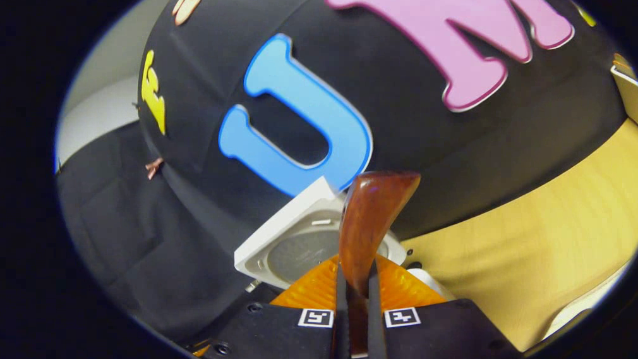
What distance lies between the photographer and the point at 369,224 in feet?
0.288

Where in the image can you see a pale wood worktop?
[545, 232]

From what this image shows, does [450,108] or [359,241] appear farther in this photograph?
[450,108]

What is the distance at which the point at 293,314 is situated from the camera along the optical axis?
68 mm

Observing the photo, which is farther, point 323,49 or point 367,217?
point 323,49

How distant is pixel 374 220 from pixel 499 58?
0.314 meters

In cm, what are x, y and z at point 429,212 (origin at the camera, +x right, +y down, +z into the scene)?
(18.8, 6.8, 30.6)

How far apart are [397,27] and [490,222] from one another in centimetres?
49.1

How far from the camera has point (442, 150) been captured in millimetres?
243

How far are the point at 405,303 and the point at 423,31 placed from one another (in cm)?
29.3

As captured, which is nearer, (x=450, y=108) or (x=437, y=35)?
(x=437, y=35)

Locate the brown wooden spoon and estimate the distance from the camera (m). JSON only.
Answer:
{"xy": [369, 219], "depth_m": 0.087}

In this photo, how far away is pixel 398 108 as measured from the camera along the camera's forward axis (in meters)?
0.219

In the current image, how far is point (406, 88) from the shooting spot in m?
0.205

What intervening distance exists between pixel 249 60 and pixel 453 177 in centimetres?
35.2

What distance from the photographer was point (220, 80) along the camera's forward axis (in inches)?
8.85

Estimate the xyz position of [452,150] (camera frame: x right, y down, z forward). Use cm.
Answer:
(19.0, -4.5, 24.2)

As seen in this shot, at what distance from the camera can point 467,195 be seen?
0.289 m

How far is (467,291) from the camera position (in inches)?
10.57
